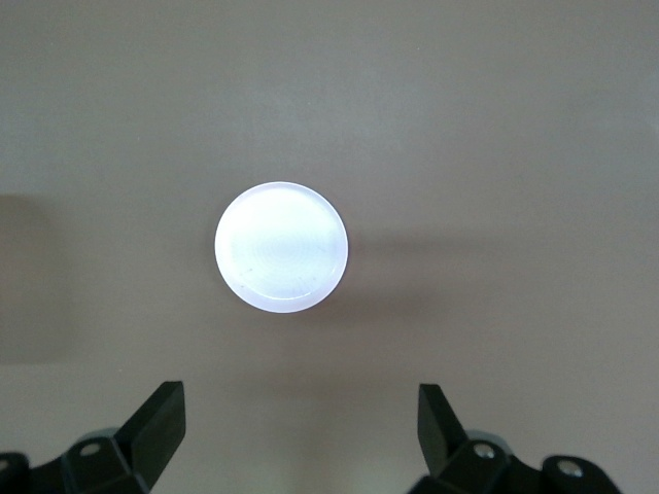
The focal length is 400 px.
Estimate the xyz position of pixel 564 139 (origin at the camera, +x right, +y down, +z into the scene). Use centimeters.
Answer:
(31.3, -14.7, 53.1)

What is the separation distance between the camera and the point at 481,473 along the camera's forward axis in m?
0.096

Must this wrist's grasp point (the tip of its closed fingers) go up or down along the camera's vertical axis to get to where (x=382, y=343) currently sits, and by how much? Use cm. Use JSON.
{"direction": "down", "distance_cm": 7.9}

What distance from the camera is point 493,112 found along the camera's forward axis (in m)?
0.527

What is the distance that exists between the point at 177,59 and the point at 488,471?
0.581 meters

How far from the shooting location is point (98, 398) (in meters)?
0.609

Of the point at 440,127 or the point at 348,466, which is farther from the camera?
the point at 348,466

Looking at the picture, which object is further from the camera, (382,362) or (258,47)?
(382,362)

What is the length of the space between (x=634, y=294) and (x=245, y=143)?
58.6 cm

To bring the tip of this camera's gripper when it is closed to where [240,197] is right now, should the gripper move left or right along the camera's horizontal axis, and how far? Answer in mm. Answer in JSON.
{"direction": "left", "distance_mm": 113}

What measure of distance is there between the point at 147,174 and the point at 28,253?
0.217 m

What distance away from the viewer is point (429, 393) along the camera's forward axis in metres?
0.139

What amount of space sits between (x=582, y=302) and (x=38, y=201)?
78.8 centimetres

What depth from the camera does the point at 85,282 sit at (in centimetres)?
58.0

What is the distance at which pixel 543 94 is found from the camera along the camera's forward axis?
52.2cm

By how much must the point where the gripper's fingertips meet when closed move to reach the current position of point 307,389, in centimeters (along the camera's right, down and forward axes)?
(-2.6, 15.2, 43.4)

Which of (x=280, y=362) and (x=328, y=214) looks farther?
(x=280, y=362)

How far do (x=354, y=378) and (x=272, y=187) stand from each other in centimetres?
30.3

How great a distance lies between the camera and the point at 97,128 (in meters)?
0.543

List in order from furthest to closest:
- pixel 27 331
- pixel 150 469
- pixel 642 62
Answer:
pixel 27 331 > pixel 642 62 > pixel 150 469

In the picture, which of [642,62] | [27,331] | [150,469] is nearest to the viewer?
[150,469]

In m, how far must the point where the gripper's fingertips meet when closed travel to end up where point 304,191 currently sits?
0.402

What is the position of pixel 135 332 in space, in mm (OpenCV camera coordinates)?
(-294, 126, 591)

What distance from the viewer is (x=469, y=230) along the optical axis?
55.4 centimetres

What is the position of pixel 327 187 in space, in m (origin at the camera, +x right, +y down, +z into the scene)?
(-0.006, -0.084, 0.550)

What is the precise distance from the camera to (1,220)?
0.567 m

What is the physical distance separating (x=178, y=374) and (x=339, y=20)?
0.550 metres
